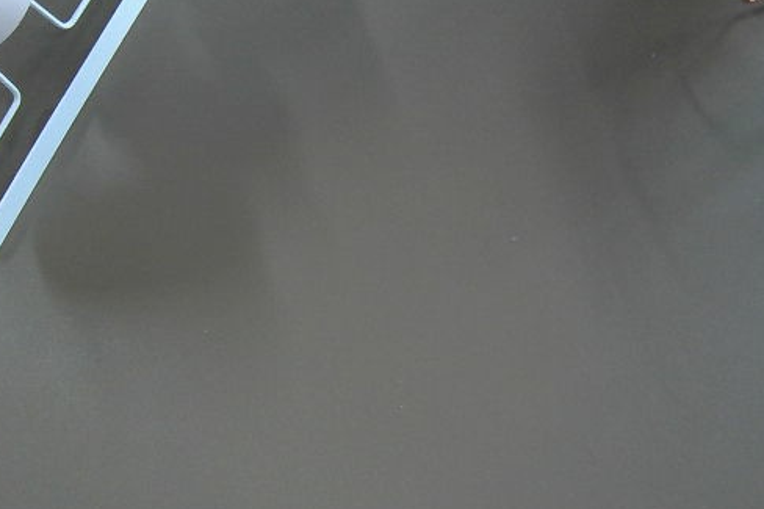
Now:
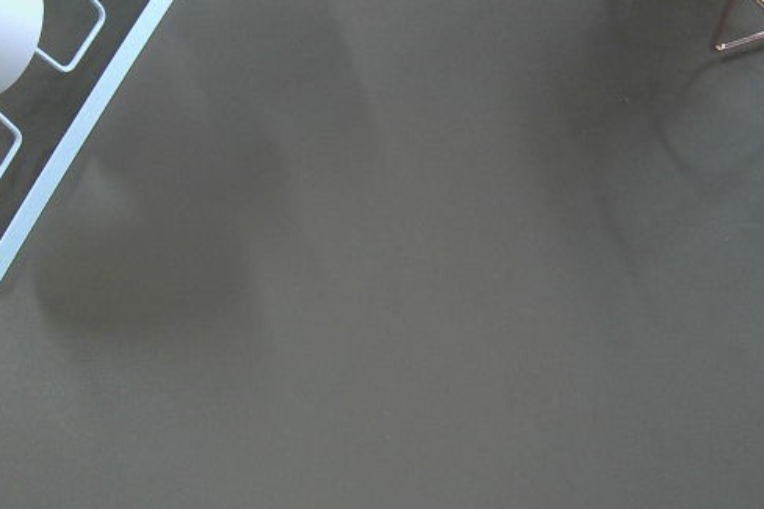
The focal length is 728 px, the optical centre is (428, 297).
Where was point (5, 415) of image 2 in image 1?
[6, 384]
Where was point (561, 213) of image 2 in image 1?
[583, 174]
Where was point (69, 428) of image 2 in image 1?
[72, 397]
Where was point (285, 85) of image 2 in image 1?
[293, 41]
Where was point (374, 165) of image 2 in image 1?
[387, 124]
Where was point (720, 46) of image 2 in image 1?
out of view
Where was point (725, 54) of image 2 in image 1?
[757, 5]
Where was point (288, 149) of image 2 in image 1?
[297, 108]
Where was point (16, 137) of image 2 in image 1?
[15, 97]
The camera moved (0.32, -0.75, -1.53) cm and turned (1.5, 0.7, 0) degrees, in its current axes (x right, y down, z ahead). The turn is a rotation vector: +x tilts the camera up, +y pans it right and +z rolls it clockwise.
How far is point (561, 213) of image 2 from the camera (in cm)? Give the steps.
Same point in image 1: (583, 174)
Lens distortion: small
With the camera's turn undone = (583, 174) rotated by (-1.5, -0.7, 0) degrees = (573, 194)
Disparity in y = 194 - 213 = -19 px
Pixels from centre = 194 - 297 = -103 px
Depth = (focal length · move down - pixels from centre · move ahead) / disparity = (728 · (-0.75) - (-103) · (-1.53)) / (-19) = (-546 - 157.59) / (-19) = -703.59 / (-19) = 37.0 cm
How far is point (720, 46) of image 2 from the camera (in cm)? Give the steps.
Same point in image 1: out of view, so can't triangulate
Estimated depth ≈ 38.3 cm
